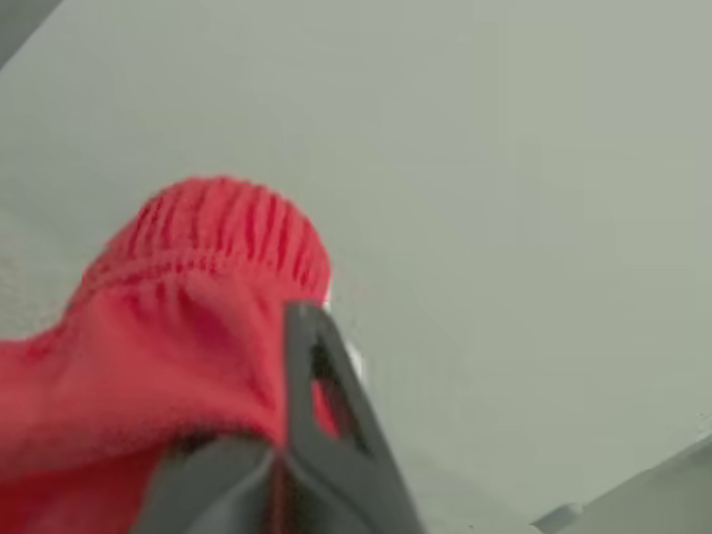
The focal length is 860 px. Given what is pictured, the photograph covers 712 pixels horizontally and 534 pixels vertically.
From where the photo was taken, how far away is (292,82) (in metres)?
0.654

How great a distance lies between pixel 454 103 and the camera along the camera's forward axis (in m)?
0.704

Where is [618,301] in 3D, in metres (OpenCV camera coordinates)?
(0.270, 0.035, 0.917)

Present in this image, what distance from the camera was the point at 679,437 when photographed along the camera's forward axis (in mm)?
1128

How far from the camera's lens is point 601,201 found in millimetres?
814

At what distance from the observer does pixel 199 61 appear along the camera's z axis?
623 millimetres

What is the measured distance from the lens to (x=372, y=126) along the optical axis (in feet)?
2.292

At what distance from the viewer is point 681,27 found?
2.324 feet

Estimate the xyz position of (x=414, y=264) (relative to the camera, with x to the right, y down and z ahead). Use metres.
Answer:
(0.055, -0.003, 0.812)

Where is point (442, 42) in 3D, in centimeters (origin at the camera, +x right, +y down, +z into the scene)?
(6.5, -17.1, 66.4)

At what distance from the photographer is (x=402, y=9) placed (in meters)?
0.638

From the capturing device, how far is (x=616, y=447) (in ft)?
3.649
